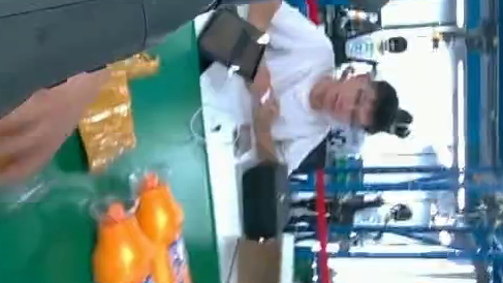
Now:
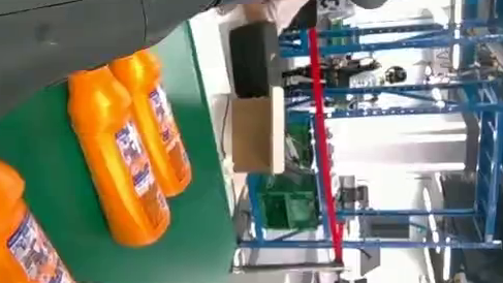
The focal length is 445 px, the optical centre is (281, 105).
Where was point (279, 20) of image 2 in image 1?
[290, 161]
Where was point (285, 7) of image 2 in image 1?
[296, 149]
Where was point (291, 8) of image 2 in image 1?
[302, 150]
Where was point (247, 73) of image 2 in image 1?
[257, 216]
